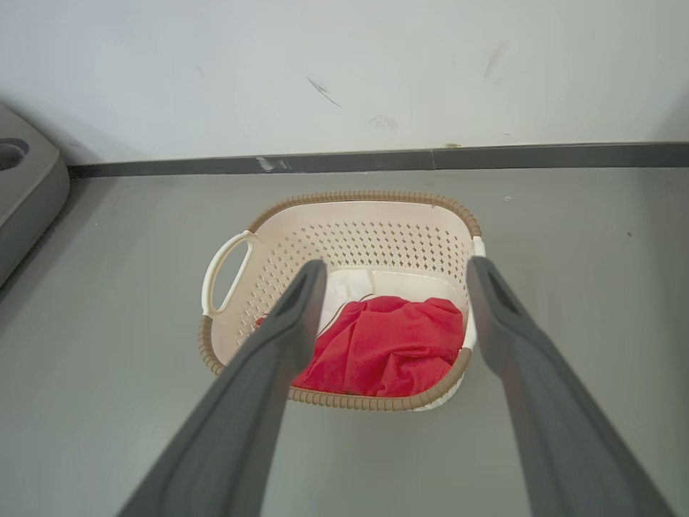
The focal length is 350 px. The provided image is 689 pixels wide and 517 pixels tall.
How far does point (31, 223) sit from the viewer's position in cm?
81.5

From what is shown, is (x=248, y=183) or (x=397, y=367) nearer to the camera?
(x=397, y=367)

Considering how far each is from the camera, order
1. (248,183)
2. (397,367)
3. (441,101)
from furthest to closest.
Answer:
(248,183), (441,101), (397,367)

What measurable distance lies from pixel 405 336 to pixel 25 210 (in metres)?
0.876

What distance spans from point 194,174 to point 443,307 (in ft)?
2.123

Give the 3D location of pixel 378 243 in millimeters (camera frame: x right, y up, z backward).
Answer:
(46, 20, -472)

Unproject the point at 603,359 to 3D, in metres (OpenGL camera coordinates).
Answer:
(0.293, -0.114, -0.373)

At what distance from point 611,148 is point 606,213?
0.295 feet

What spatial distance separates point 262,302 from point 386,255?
17.5 cm

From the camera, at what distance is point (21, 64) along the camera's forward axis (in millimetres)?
669

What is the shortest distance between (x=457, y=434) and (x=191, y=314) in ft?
1.461

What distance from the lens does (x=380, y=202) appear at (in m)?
0.408

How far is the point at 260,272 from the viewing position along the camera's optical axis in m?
0.461

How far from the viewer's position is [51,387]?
61.1 centimetres

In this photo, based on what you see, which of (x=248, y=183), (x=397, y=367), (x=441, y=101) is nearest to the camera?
(x=397, y=367)

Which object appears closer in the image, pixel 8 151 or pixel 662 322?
pixel 662 322

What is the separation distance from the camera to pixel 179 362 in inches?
21.83

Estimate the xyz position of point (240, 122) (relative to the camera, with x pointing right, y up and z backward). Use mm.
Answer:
(-180, 239, -632)

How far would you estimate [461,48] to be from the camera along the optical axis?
411mm

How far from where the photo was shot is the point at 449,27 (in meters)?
0.394

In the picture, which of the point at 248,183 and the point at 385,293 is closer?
the point at 385,293

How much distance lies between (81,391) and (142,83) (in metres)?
0.517

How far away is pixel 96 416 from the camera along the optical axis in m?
0.551
